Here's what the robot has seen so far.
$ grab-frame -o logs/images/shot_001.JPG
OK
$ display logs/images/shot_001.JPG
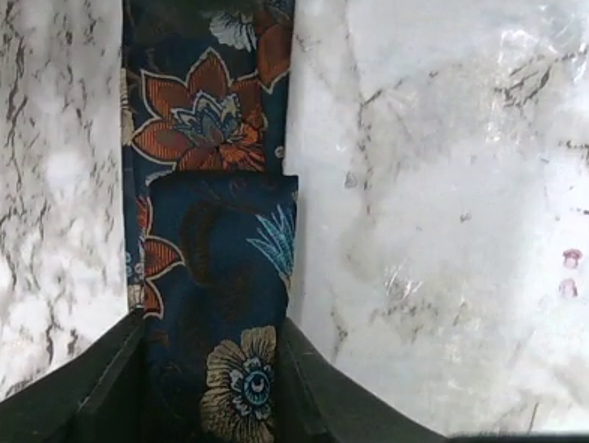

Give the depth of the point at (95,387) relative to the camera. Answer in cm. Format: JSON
{"result_cm": 8.9}
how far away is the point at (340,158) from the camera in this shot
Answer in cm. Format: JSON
{"result_cm": 15.0}
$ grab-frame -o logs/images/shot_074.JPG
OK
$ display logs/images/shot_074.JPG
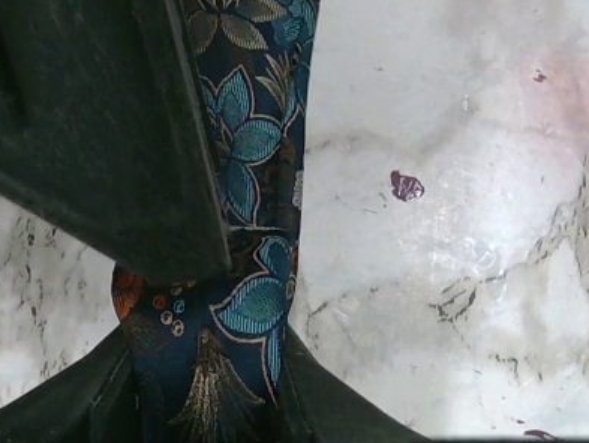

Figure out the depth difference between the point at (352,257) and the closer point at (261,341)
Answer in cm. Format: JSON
{"result_cm": 5.8}
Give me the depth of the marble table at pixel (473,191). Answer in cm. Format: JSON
{"result_cm": 16.5}
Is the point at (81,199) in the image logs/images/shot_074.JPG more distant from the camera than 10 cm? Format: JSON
{"result": false}
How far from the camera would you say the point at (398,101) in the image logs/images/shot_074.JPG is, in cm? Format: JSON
{"result_cm": 16.8}
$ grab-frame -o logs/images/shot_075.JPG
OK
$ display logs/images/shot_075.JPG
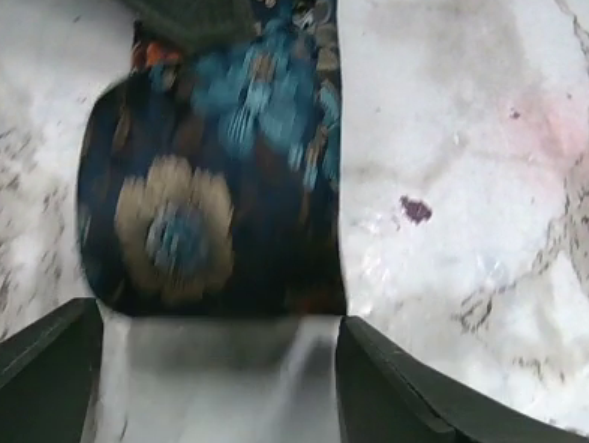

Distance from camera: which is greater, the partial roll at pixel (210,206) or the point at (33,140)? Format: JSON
{"result": "point at (33,140)"}
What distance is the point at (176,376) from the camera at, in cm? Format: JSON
{"result_cm": 14.6}
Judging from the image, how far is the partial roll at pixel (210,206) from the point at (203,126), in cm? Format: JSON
{"result_cm": 1.7}
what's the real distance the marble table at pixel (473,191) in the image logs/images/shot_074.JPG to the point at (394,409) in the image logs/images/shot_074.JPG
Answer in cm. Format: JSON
{"result_cm": 6.2}
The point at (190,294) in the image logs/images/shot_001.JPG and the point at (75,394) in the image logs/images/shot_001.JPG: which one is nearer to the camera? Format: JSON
{"result": "point at (75,394) in the image logs/images/shot_001.JPG"}
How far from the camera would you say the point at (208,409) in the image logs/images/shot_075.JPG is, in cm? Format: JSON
{"result_cm": 14.4}
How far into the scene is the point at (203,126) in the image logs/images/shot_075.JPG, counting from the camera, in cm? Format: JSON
{"result_cm": 12.4}
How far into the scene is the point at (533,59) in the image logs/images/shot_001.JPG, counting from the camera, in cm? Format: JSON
{"result_cm": 14.8}
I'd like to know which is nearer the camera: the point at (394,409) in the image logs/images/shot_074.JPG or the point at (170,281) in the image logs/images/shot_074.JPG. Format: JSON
{"result": "point at (170,281) in the image logs/images/shot_074.JPG"}
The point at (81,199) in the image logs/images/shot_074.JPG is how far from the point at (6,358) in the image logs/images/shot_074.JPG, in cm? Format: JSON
{"result_cm": 8.6}
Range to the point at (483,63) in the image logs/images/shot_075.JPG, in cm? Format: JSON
{"result_cm": 20.0}
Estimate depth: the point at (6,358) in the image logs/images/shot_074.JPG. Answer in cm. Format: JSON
{"result_cm": 14.5}
